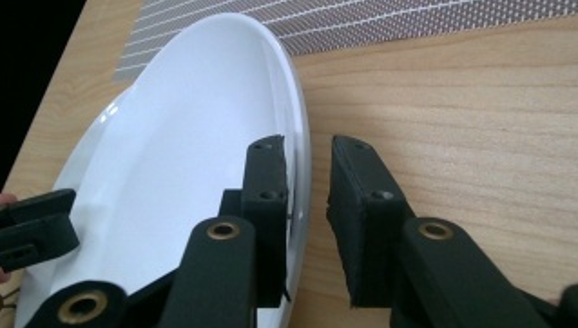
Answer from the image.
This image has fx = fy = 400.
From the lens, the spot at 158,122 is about 23cm away.
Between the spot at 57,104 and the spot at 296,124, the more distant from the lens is the spot at 57,104.
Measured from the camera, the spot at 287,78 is 12cm away.
